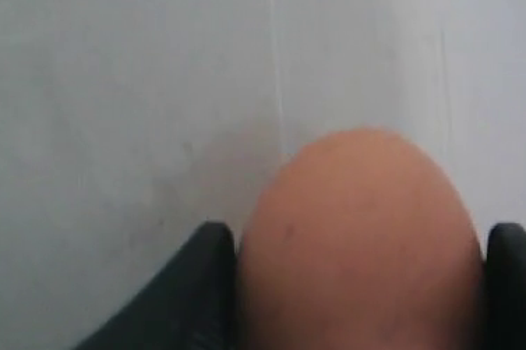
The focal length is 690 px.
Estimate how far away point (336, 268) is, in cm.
10.2
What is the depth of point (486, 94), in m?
0.167
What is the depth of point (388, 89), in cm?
15.3
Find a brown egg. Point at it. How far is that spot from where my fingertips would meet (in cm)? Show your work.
Where the fingertips would meet: at (361, 274), depth ≈ 12.0 cm
Brown egg: at (359, 286), depth ≈ 10.1 cm
Forward = object depth - fingertip depth = 10.1 - 12.0 = -1.9 cm
Right of the fingertips ≈ 0.0 cm
Down from the fingertips ≈ -0.3 cm
Distance = √(forward² + right² + down²) = √((-1.9)² + 0.0² + (-0.3)²) = 1.9 cm
